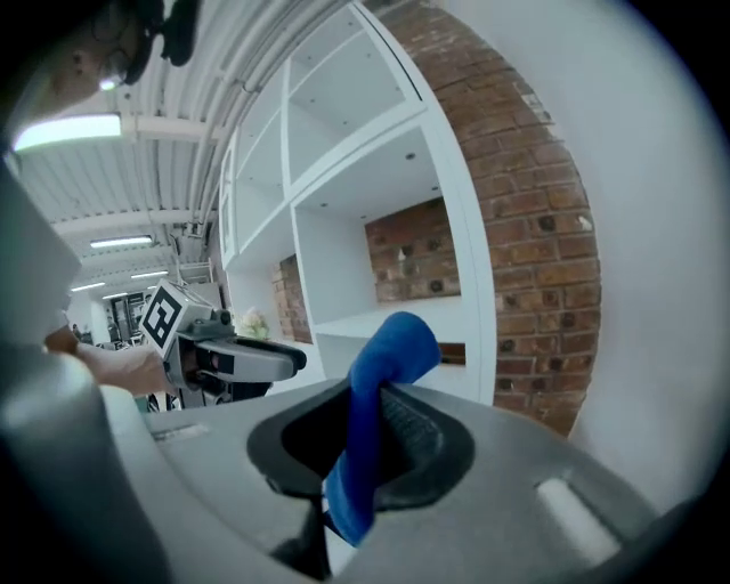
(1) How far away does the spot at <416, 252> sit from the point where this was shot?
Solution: Estimated at 19.4 inches.
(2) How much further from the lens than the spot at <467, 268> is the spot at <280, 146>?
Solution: 11.8 inches farther.
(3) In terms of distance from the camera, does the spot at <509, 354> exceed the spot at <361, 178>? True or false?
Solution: True.
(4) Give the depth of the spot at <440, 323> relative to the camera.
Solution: Looks like 8.2 inches.
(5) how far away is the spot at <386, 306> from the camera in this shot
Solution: 18.6 inches or so.
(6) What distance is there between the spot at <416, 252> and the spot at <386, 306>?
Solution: It's about 7.3 inches.
